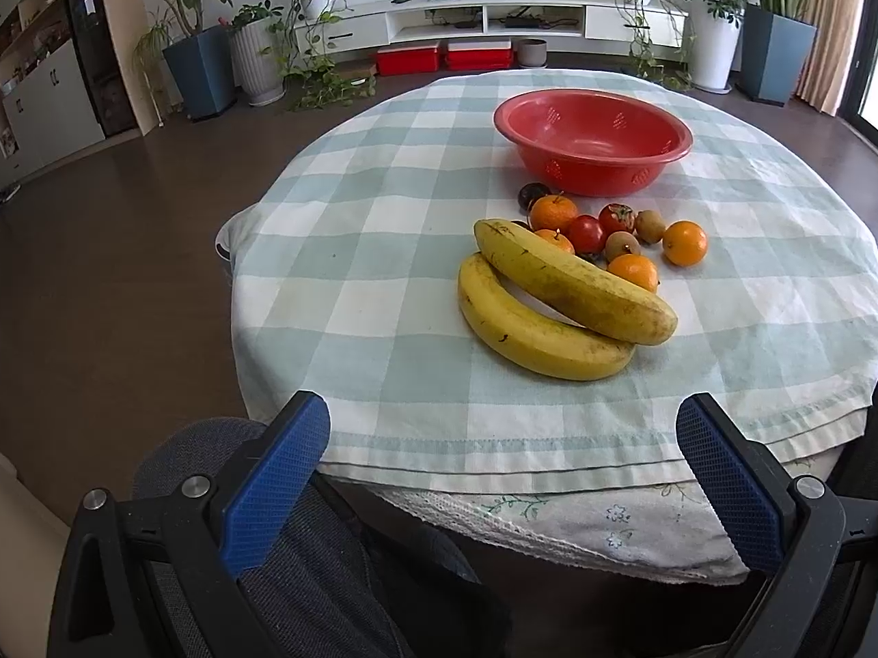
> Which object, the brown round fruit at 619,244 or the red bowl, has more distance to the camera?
the red bowl
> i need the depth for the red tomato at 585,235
32.8 centimetres
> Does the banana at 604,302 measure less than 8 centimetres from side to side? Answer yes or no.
yes
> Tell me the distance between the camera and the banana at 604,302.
25.1 centimetres
